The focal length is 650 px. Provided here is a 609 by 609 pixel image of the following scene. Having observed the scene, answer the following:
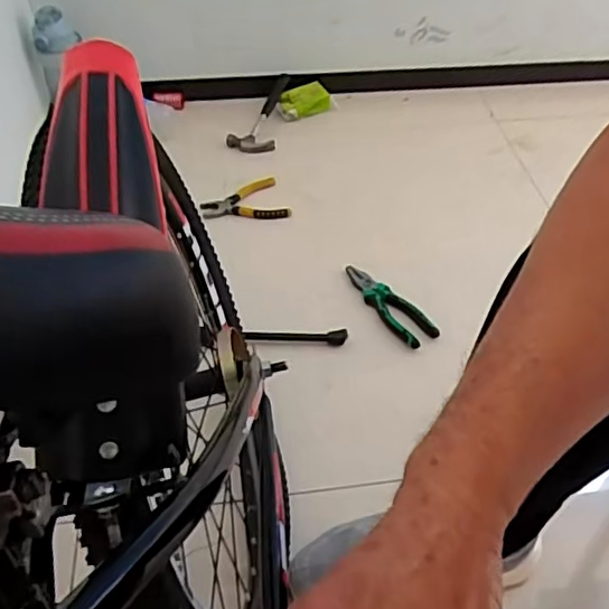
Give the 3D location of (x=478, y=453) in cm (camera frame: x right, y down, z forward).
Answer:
(7.3, 6.3, 27.1)

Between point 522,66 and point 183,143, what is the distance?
2.469ft

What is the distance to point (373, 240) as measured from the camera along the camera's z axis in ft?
4.027

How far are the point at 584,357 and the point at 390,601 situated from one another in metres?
0.132

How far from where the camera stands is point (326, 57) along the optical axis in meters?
1.353

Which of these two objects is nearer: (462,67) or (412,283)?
(412,283)

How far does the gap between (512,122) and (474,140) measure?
0.095 m

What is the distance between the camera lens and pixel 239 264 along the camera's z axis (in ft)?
3.757

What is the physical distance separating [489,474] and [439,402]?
2.118 feet

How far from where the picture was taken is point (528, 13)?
1509 mm

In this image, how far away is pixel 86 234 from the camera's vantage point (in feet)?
0.547

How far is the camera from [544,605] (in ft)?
2.307

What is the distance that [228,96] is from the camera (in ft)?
4.459

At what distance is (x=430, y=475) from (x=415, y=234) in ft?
3.263

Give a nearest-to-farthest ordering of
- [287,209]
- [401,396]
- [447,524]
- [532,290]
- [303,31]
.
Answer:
[447,524]
[532,290]
[401,396]
[287,209]
[303,31]

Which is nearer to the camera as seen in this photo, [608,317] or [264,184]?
[608,317]

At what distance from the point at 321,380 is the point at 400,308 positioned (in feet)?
0.587

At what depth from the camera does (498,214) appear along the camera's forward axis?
1.258m

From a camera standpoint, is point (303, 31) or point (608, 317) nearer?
point (608, 317)

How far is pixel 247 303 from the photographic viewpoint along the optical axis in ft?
3.146

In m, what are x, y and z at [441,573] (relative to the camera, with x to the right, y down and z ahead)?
(0.053, 0.104, 0.249)

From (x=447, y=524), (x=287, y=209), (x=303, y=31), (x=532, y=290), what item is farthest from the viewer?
(x=303, y=31)

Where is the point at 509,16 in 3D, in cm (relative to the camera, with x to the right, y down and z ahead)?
(48.4, -67.9, 151.4)
